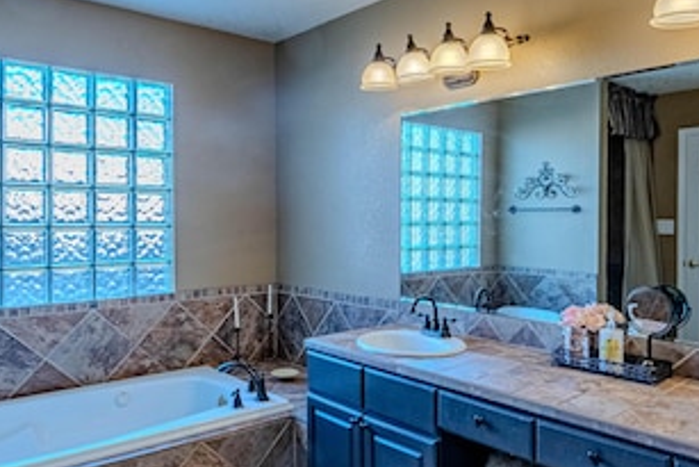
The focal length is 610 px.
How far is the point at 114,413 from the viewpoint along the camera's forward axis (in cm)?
329

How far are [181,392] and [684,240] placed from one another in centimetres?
266

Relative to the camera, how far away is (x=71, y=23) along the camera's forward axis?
3284mm

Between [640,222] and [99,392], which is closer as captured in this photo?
[640,222]

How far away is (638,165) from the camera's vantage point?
2235mm

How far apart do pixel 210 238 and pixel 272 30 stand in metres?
1.32

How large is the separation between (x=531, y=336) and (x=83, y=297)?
235 centimetres

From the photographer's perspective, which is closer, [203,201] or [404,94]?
[404,94]

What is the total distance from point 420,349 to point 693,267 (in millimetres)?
1219

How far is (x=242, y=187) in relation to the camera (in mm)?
3940

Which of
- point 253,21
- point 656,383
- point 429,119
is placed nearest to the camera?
point 656,383

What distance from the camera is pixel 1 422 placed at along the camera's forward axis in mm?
2995

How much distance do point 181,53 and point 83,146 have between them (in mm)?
793

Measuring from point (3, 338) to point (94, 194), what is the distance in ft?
2.79

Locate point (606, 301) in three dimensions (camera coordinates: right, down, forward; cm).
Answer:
(100, 27, 231)

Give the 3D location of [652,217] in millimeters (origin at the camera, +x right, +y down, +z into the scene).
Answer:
(1120, -57, 2189)

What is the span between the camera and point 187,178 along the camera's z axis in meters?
3.71

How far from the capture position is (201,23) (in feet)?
12.1

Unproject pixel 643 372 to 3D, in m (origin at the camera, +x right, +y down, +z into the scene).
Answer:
(0.99, 0.47, 1.99)

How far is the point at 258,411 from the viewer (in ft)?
9.56

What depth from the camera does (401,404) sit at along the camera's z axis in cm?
229

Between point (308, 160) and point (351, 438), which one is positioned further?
point (308, 160)

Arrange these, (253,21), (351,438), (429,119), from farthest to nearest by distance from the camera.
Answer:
(253,21) > (429,119) > (351,438)
